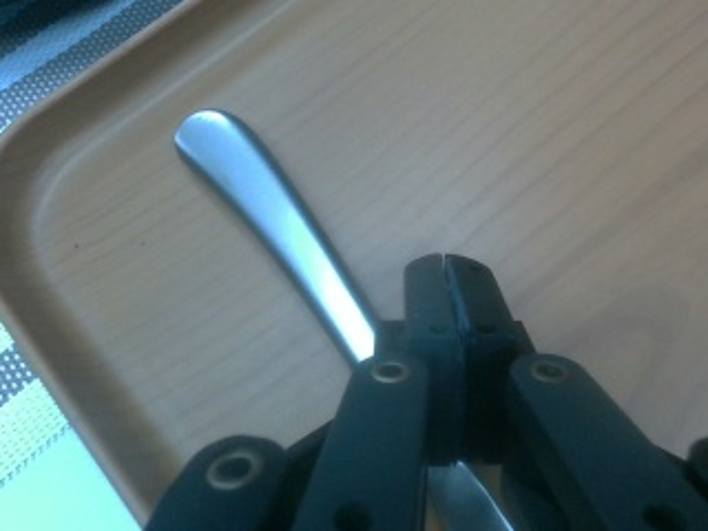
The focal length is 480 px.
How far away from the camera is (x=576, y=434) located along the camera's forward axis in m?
0.055

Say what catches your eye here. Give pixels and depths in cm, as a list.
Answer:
- metal utensil (259, 209): 12.1 cm

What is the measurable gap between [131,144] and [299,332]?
0.069 m

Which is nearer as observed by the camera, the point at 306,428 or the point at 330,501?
the point at 330,501

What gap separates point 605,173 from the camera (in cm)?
11.9

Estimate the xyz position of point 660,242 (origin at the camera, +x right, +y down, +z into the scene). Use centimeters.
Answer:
(7.6, -0.6, 11.3)

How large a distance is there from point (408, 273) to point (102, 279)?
7.9 centimetres

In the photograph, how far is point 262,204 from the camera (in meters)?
0.119

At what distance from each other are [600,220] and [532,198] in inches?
0.70

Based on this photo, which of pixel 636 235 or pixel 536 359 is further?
pixel 636 235

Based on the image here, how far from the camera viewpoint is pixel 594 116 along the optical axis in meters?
0.124

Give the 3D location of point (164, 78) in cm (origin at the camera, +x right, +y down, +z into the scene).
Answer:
(-5.2, -5.2, 13.7)

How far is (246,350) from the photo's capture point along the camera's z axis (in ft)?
0.380

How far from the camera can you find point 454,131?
0.127m

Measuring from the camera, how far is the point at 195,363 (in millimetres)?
116

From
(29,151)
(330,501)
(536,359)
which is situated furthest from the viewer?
(29,151)

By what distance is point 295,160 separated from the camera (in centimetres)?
12.9

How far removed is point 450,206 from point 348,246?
0.028m
